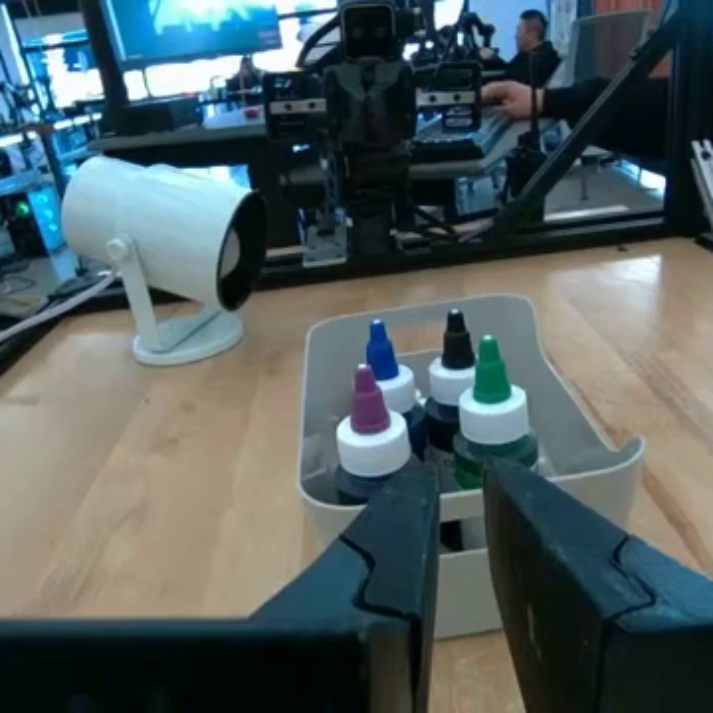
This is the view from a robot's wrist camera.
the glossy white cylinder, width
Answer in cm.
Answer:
15.7 centimetres
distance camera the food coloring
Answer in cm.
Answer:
24.4 centimetres
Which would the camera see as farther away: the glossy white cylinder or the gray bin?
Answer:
the glossy white cylinder
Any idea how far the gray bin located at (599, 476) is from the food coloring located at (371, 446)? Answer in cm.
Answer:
8.9 centimetres
